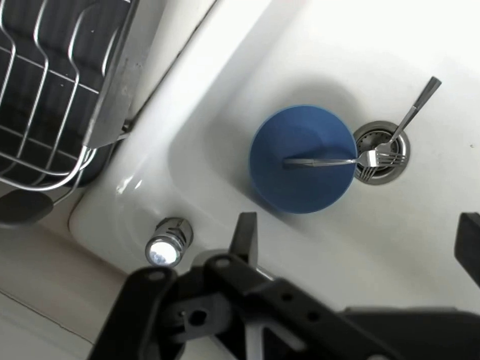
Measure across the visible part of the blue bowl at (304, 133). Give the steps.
Physical size ≈ 17.5 cm
Edge pixels: (302, 105), (302, 213)
Apparent size = 213 - 105 = 108 px
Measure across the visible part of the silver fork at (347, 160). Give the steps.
Physical size ≈ 20.2 cm
Edge pixels: (290, 166), (404, 156)
Apparent size = √((404 - 290)² + (166 - 156)²) = 114 px
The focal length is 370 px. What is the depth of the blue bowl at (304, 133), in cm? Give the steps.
Distance = focal length × physical size / apparent size = 370 × 17.5 / 108 = 60.0 cm
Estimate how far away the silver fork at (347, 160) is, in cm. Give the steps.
Distance = focal length × physical size / apparent size = 370 × 20.2 / 114 = 65.6 cm
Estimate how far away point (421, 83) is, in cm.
61.1
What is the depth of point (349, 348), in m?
0.073
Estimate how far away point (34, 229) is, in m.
0.434
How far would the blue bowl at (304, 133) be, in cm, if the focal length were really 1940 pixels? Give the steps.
Distance = focal length × physical size / apparent size = 1940 × 17.5 / 108 = 314.4 cm
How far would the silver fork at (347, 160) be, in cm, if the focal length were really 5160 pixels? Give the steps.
Distance = focal length × physical size / apparent size = 5160 × 20.2 / 114 = 914.3 cm
